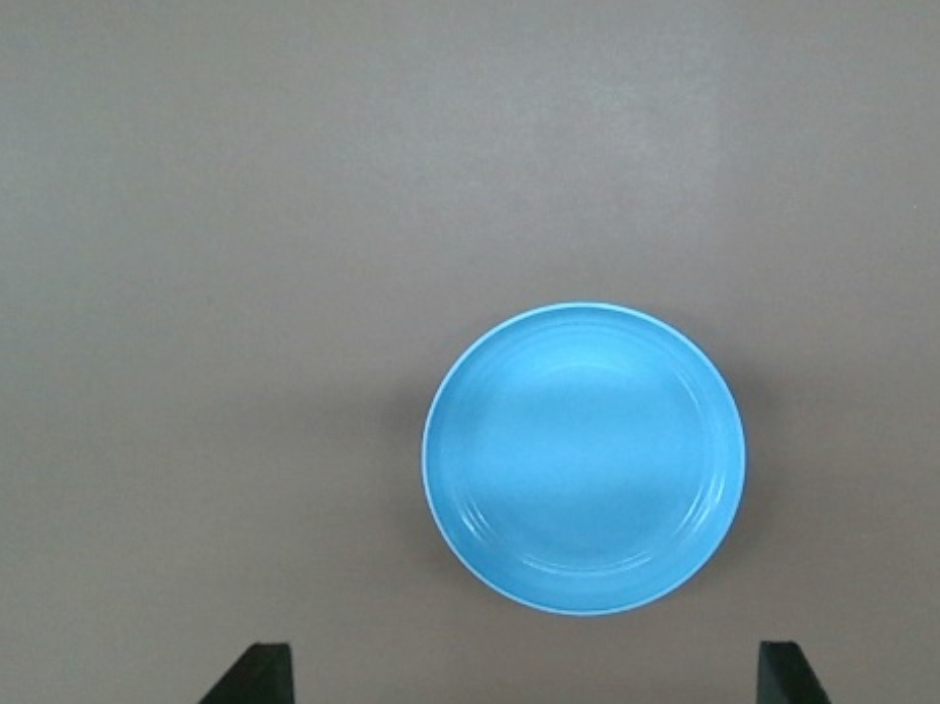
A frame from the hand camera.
(1) gripper has to go left to reach the blue plate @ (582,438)?
Solution: no
(2) What's the approach distance from the fingertips to the blue plate?
Solution: 33.8 cm
